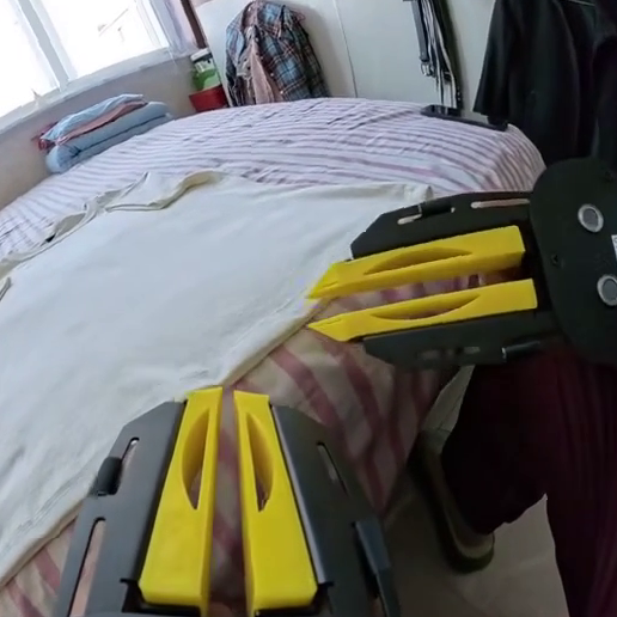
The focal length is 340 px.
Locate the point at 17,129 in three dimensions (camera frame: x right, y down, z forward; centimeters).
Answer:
(-199.5, -153.4, 176.4)

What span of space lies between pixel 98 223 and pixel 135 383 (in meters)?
0.642

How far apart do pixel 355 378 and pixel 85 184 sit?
4.708 ft

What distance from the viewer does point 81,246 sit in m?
0.625

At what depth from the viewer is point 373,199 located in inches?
20.04

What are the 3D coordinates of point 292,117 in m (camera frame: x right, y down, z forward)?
(-0.022, -0.685, 1.149)

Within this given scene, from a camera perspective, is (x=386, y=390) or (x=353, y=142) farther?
(x=353, y=142)

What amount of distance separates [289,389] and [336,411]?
5.2cm

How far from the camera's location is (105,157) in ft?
5.024

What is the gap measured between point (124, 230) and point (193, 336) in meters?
0.445

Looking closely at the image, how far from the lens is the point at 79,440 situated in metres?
0.239

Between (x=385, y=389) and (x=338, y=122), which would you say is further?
(x=338, y=122)

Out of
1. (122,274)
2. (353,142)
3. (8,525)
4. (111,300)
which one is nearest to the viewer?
(8,525)

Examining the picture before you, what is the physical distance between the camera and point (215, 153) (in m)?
0.984

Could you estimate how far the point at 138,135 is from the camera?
1742mm

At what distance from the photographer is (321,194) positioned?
55.8 centimetres

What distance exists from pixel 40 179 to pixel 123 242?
2.347 meters

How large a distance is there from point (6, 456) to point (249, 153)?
88.5cm

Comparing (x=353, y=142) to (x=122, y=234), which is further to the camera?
(x=353, y=142)

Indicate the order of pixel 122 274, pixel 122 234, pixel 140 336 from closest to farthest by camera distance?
pixel 140 336, pixel 122 274, pixel 122 234

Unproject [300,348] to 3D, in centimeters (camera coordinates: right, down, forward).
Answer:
(-0.7, 3.6, 31.4)

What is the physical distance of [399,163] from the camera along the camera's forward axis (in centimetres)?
66.4

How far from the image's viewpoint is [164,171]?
96.7 centimetres
